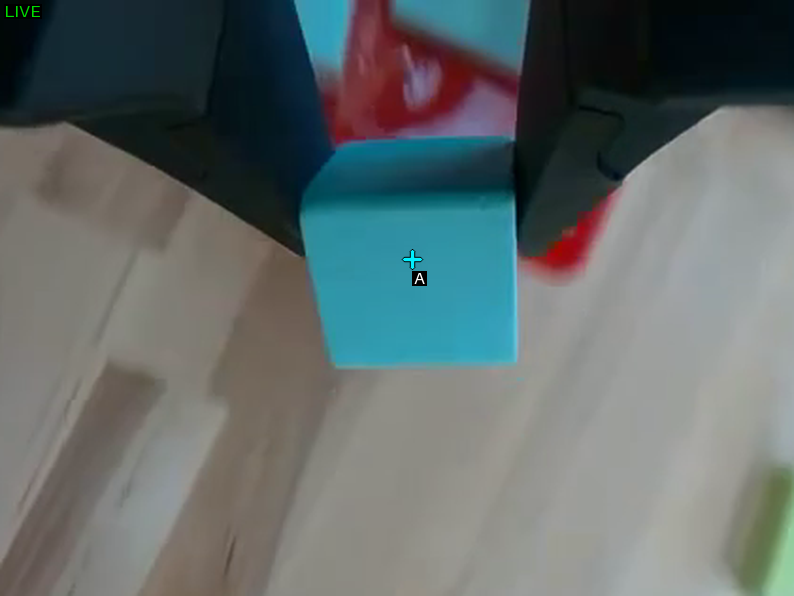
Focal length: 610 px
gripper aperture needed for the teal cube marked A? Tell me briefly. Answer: Around 3.0 centimetres across.
